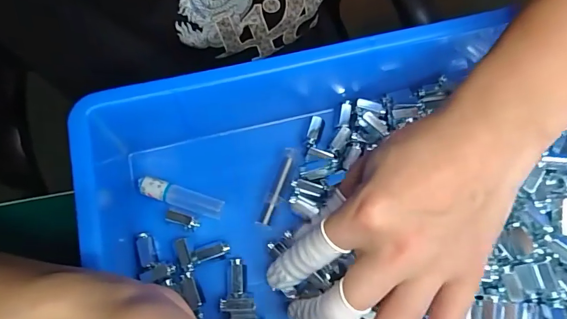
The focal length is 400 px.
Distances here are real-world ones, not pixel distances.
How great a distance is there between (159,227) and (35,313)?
4.88 inches

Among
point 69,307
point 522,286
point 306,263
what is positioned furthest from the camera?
point 522,286

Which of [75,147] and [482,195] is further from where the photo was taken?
[75,147]

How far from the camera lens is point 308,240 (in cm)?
20.7

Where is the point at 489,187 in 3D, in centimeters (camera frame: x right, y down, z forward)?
(9.8, 1.4, 19.4)

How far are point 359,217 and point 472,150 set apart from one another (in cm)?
6.4

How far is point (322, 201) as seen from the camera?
0.262 metres

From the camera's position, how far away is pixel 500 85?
194 millimetres

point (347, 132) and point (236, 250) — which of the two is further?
point (347, 132)

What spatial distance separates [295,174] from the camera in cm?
27.3

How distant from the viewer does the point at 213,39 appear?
325 millimetres

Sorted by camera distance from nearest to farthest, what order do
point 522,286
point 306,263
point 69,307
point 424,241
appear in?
1. point 69,307
2. point 424,241
3. point 306,263
4. point 522,286

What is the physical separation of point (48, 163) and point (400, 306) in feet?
1.478

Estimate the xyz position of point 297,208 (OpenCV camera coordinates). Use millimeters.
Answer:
(9, 32, 263)

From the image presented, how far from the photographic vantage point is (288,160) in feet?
0.907

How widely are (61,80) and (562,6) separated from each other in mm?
285

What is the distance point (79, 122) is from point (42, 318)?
12.2cm

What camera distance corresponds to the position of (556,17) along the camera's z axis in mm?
194

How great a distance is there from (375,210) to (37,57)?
0.713 ft

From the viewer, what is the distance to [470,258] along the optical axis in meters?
0.189

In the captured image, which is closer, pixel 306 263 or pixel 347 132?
pixel 306 263

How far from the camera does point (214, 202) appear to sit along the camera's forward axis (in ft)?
0.860

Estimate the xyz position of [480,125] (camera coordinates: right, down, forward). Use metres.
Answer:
(0.095, -0.016, 0.196)
